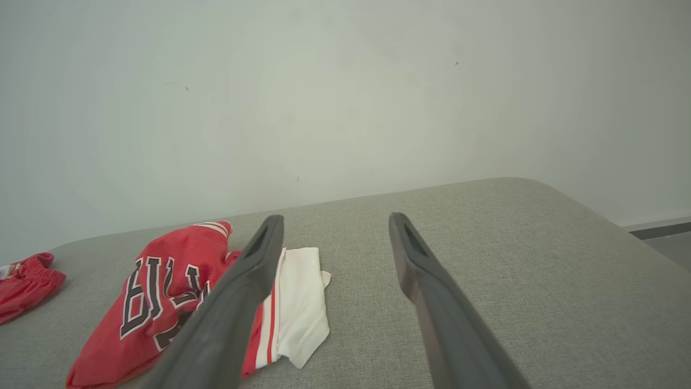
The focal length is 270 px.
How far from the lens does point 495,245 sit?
0.323m

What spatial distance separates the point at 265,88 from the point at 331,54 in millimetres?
158

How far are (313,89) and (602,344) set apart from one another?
1.963ft

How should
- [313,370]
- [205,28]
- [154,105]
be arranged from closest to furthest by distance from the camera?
[313,370], [205,28], [154,105]

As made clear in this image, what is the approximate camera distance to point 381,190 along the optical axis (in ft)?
2.212

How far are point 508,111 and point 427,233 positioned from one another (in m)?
0.431

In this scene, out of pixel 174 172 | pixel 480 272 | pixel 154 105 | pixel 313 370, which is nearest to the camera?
pixel 313 370

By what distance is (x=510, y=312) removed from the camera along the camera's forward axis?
0.795ft

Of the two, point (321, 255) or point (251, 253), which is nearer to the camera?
point (251, 253)

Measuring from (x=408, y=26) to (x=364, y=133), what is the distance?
0.226 meters

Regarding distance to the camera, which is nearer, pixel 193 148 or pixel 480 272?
pixel 480 272

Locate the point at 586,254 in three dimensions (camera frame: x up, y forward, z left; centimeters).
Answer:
(-4.5, 29.2, -27.5)

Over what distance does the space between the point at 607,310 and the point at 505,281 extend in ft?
0.283

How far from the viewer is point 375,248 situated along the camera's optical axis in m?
0.346

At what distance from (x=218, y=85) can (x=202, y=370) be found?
0.649 meters

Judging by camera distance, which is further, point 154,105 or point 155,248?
point 154,105

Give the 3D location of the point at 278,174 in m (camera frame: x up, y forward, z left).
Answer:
(0.101, 0.655, 0.171)

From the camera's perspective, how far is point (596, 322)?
22.1cm

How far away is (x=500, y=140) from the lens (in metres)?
0.617

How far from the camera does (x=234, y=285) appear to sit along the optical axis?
0.075 meters

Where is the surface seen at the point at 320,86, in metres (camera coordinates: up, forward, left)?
(0.279, 0.567, 0.056)

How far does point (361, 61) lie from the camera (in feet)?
1.790

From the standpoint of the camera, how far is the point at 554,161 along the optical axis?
63.8 cm
